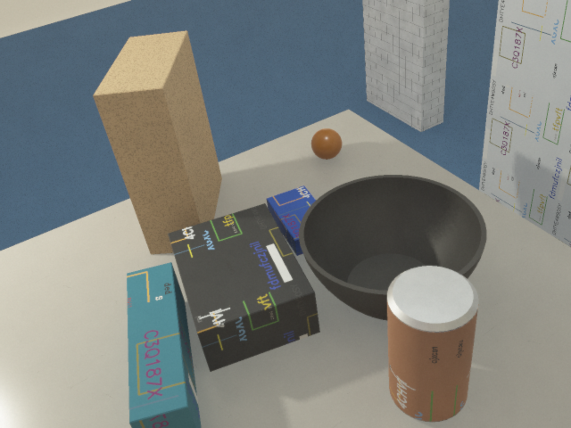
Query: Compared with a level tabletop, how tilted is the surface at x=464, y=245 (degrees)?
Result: 64°
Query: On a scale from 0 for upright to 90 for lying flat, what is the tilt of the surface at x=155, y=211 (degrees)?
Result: 0°
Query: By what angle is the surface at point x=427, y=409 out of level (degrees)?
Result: 90°
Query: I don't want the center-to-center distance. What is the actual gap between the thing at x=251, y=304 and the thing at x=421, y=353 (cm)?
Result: 8 centimeters
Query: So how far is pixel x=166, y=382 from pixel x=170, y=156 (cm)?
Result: 24 centimeters
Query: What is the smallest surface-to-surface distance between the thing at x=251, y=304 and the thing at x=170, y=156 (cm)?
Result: 2 centimeters
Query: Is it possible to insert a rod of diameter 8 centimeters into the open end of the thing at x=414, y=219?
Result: Yep
